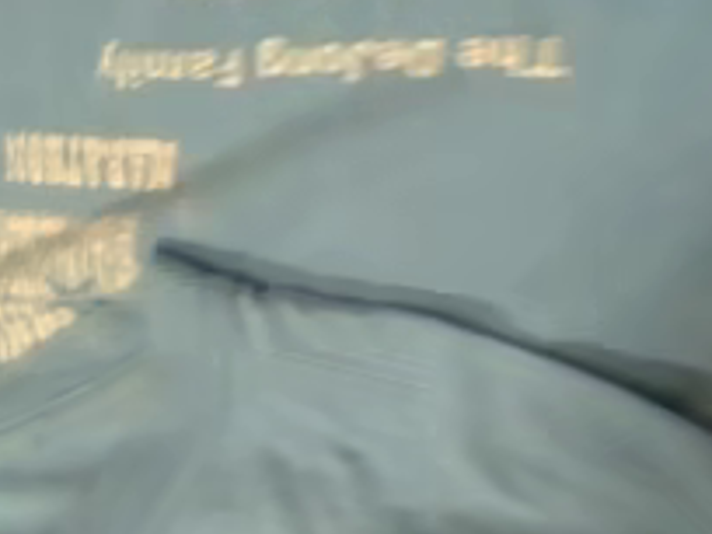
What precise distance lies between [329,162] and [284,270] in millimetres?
29

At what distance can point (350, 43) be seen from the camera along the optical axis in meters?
0.246

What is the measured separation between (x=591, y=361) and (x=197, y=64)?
112mm

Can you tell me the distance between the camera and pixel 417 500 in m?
0.264

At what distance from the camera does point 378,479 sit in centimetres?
26.7

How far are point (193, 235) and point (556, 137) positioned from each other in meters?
0.092

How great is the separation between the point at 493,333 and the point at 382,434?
0.038 metres

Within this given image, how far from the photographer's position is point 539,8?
0.228m

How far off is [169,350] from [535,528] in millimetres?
100

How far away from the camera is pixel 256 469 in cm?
28.1

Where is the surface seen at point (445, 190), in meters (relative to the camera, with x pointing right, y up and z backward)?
(0.020, 0.016, -0.245)

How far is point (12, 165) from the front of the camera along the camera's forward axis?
293 millimetres

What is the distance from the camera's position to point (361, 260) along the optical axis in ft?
0.843

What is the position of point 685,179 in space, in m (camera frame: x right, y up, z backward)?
(0.066, 0.017, -0.222)

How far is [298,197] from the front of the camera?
260 mm

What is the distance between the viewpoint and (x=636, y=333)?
233mm

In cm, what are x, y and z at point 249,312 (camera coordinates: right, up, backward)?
(-2.5, -1.1, -27.2)
